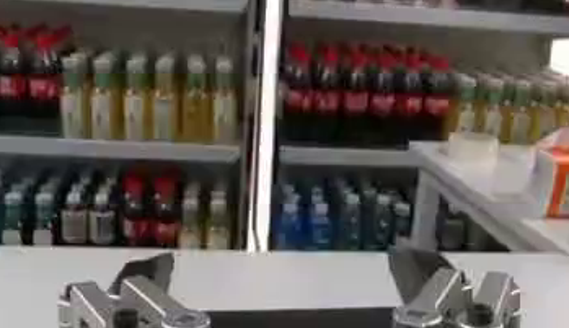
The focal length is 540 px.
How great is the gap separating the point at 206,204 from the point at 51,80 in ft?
1.605

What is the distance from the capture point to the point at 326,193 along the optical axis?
4.954 ft

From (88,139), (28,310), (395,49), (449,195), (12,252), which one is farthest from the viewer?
(395,49)

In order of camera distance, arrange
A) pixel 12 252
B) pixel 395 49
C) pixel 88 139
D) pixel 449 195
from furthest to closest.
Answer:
pixel 395 49
pixel 88 139
pixel 449 195
pixel 12 252

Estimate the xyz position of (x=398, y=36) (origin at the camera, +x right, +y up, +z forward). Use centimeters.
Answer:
(34.9, 39.0, 165.4)

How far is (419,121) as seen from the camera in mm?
1391

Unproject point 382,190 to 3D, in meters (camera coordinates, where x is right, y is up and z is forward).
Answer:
(0.273, -0.072, 1.525)

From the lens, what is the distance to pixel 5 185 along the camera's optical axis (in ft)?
4.563

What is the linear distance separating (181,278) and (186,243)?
86.4cm

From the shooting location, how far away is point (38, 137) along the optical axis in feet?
4.091

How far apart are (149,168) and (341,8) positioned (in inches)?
25.81

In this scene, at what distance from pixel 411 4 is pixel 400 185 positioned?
1.684 feet

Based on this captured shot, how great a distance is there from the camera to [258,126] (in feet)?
3.974

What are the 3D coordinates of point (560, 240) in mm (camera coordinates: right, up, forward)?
(358, -99, 711)

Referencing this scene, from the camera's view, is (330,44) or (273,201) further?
(330,44)

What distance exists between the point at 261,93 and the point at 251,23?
0.506 ft

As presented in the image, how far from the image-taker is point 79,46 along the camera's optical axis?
5.045 ft

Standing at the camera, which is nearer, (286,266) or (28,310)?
(28,310)

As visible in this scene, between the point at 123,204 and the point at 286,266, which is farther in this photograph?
the point at 123,204

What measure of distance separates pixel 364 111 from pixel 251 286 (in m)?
0.911

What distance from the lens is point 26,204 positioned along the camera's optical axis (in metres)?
1.339

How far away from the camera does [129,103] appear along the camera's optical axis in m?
1.287

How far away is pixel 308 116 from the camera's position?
1.364 m
